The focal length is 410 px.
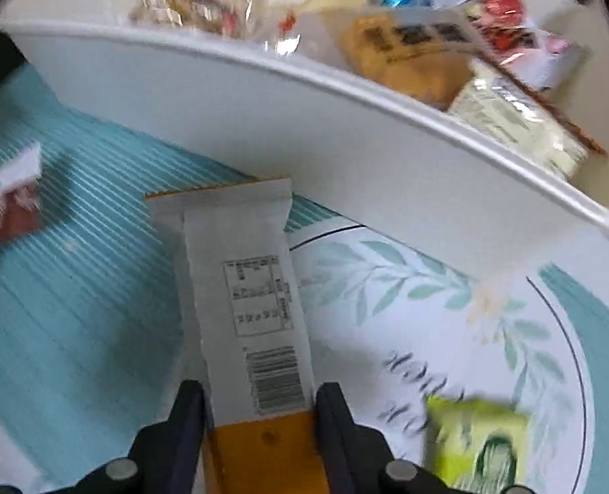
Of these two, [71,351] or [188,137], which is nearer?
[71,351]

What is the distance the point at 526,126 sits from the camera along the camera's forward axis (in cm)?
14.0

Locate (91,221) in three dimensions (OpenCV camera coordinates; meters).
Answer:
(-0.108, -0.015, 0.189)

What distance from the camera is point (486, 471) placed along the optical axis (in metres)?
0.129

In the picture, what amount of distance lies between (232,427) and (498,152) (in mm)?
108

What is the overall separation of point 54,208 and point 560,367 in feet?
0.900

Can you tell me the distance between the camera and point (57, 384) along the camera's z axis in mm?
152

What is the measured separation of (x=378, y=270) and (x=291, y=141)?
0.228 ft

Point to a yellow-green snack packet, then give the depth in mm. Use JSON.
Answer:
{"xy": [478, 445], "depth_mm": 134}

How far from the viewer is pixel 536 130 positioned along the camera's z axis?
139 millimetres

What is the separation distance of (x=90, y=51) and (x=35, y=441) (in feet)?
0.591

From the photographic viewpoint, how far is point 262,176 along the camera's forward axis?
0.193 m

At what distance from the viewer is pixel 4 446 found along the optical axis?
0.136 m

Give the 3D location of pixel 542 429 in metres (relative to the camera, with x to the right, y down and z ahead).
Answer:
(0.113, 0.080, 0.151)

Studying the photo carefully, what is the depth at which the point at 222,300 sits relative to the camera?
0.119m

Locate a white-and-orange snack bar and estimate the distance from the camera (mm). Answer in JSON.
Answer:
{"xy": [252, 335], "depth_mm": 116}

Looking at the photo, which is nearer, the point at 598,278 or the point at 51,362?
the point at 51,362

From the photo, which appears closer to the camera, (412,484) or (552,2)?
(412,484)

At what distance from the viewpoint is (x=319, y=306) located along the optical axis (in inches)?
6.83
